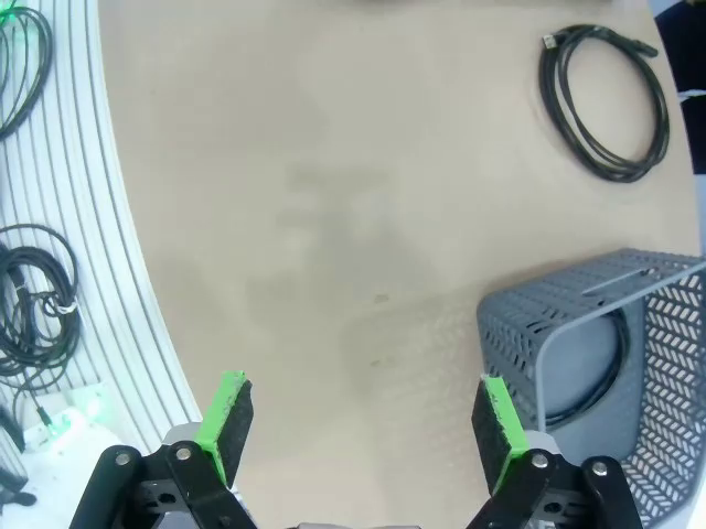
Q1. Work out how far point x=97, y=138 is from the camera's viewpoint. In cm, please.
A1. Looks like 42.2 centimeters.

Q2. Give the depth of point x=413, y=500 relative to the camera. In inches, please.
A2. 15.0 inches.

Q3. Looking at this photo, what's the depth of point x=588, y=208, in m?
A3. 0.338 meters or so.

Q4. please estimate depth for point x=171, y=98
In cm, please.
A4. Around 29.3 centimeters.

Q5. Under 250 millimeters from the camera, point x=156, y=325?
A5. no

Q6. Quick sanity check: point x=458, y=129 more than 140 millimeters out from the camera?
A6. yes

